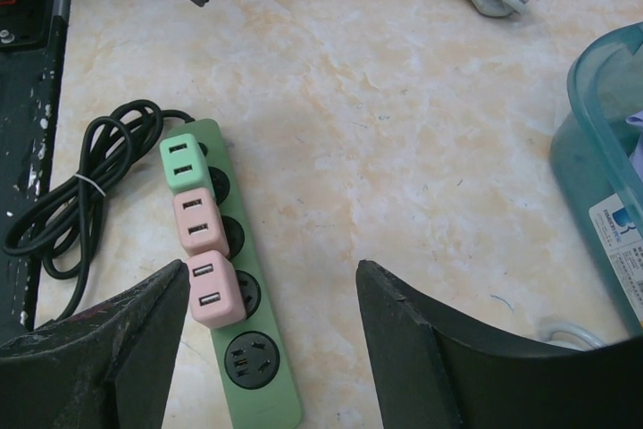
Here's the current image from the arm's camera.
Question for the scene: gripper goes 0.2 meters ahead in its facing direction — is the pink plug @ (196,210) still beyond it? No.
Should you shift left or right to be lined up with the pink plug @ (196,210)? Pretty sure it's left.
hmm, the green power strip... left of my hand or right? Left, that's it.
